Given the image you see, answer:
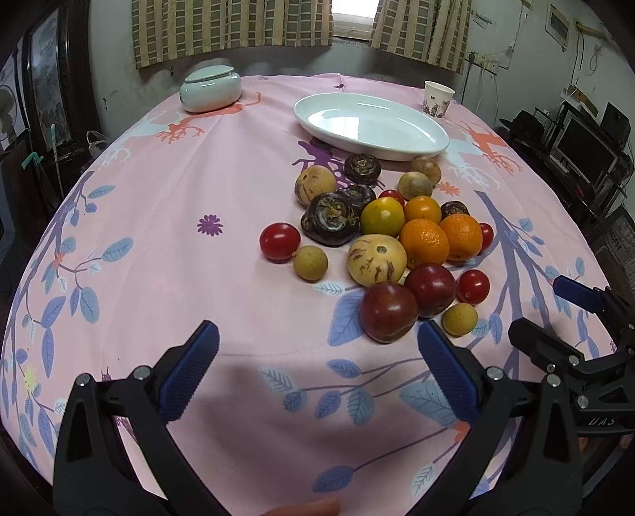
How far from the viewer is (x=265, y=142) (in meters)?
0.312

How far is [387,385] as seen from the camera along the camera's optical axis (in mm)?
139

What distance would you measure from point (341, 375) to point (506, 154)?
0.542 metres

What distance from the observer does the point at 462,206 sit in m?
0.233

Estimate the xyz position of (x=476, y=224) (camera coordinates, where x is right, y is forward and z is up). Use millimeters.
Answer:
(147, 190, 26)

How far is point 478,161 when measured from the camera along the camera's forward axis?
1.132ft

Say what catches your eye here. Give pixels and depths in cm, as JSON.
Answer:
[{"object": "striped yellow melon", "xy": [377, 260], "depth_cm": 16.8}, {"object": "pale green lidded jar", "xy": [210, 89], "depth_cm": 37.0}, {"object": "pink patterned tablecloth", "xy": [159, 246], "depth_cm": 19.1}]

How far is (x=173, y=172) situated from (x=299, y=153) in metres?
0.166

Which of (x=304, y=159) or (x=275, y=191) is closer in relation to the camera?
(x=275, y=191)

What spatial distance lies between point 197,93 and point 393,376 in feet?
1.775

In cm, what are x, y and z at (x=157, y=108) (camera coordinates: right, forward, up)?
(-39.4, 42.5, 35.3)

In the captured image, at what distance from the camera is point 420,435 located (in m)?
0.114

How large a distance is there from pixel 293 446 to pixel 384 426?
0.058 meters

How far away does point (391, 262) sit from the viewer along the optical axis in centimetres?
16.9

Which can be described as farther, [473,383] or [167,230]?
[167,230]

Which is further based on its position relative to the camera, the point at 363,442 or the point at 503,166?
the point at 503,166

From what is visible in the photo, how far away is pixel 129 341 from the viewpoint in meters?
0.136

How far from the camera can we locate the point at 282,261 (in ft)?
0.642
